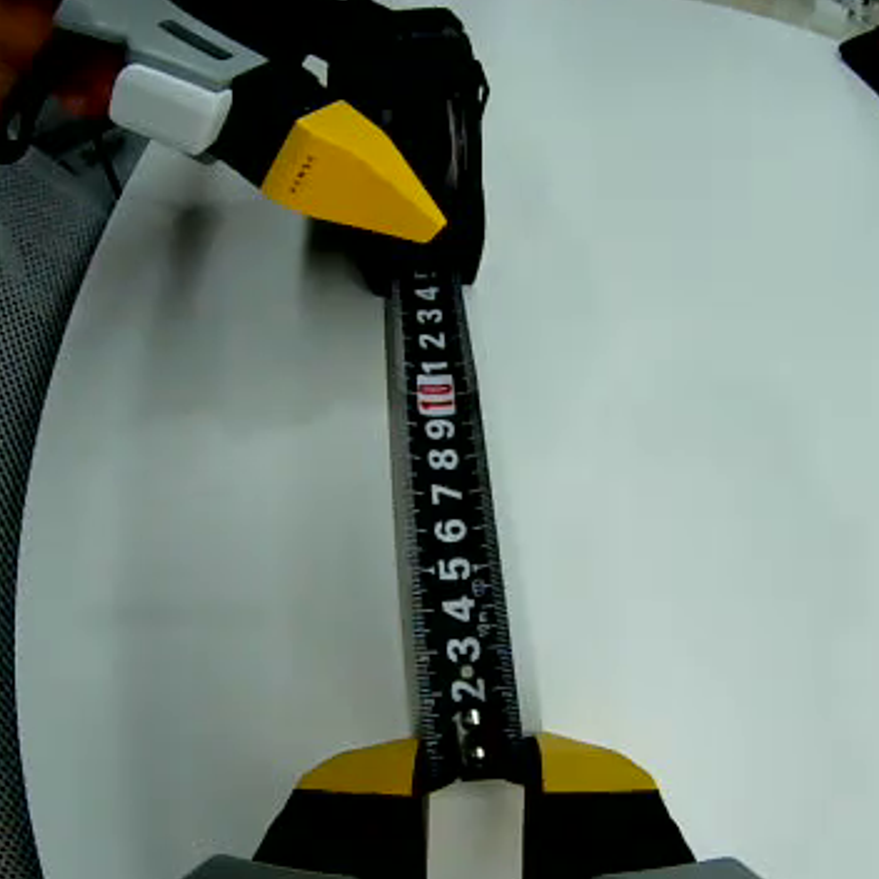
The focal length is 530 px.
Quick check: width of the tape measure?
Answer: 2.2 centimetres
